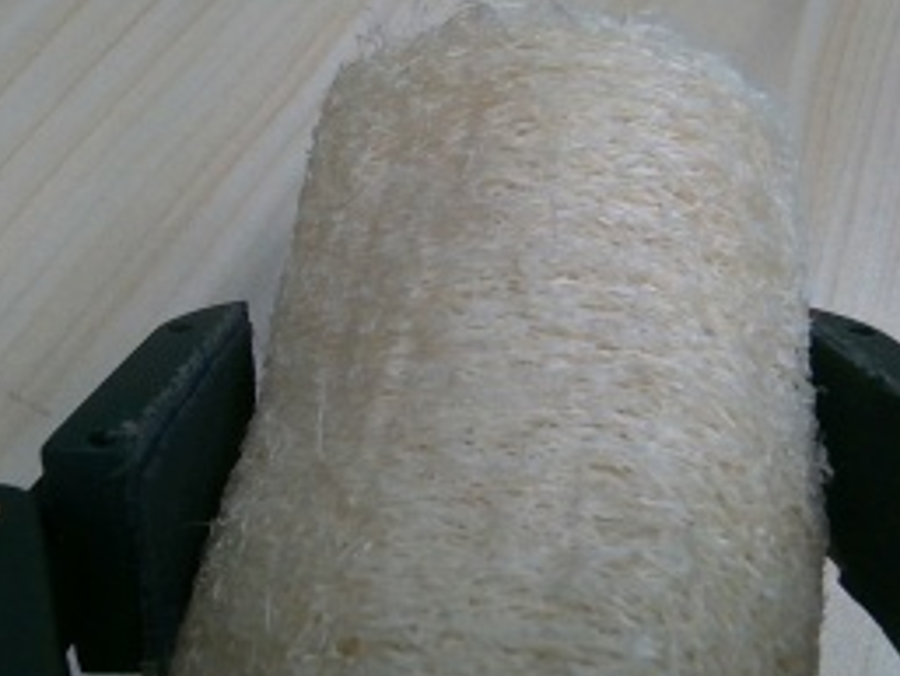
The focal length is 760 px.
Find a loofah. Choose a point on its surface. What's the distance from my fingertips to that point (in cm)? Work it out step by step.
Where the fingertips would meet: at (506, 355), depth ~ 11.4 cm
Loofah: at (541, 394), depth ~ 6.2 cm
Forward = object depth - fingertip depth = 6.2 - 11.4 = -5.2 cm
Right of the fingertips ~ -0.1 cm
Down from the fingertips ~ 0.0 cm
Straight-line distance = sqrt(forward**2 + right**2 + down**2) = sqrt((-5.2)**2 + (-0.1)**2 + 0.0**2) = 5.2 cm
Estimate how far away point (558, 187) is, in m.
0.071
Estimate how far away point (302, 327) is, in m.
0.076
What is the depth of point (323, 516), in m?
0.062
